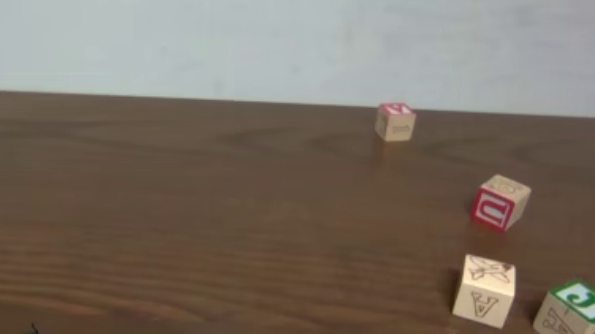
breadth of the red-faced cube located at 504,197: 3.6 centimeters
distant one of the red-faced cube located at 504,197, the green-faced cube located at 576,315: The red-faced cube
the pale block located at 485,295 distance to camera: 31.0 centimeters
